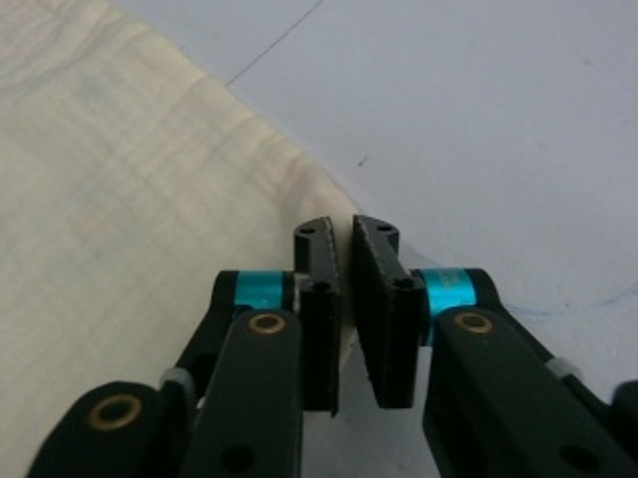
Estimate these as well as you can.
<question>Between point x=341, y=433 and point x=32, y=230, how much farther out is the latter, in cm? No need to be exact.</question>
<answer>3 cm</answer>
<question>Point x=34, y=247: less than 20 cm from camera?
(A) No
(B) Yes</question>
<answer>(B) Yes</answer>
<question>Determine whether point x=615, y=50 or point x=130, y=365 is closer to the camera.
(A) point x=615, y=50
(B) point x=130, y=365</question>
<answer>(B) point x=130, y=365</answer>
